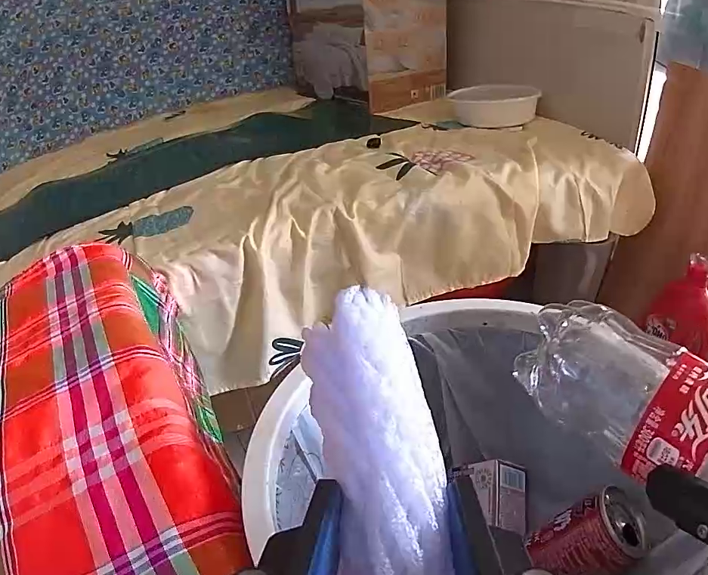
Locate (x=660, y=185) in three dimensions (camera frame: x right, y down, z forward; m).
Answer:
(0.689, -0.269, 0.887)

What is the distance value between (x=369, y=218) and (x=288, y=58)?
106.8cm

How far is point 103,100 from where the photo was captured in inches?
46.23

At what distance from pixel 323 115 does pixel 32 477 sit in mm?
1138

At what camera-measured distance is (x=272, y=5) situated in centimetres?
129.3

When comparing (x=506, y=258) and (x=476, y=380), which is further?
(x=506, y=258)

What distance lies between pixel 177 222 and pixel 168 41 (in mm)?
926

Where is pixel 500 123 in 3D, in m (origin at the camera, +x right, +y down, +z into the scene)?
(0.332, -0.399, 1.014)

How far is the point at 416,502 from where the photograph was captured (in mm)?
103

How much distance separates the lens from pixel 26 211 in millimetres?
819

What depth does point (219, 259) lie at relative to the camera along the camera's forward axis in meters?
0.550

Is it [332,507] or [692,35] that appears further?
[692,35]

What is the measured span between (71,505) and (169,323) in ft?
0.881

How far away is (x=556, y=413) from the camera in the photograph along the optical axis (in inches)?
7.03

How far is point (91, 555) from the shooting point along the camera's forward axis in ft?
0.497

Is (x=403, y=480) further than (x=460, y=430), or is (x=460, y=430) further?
(x=460, y=430)

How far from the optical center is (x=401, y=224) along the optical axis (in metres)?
0.644

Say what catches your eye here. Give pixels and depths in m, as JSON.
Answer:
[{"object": "yellow sheet", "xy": [367, 199], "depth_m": 0.644}, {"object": "plaid-covered table", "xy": [27, 449], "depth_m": 0.199}, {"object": "small carton", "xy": [499, 486], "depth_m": 0.282}, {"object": "crushed red can", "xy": [594, 539], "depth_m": 0.188}, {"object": "white trash bin", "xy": [269, 449], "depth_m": 0.199}, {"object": "bottle", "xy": [654, 403], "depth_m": 0.143}]
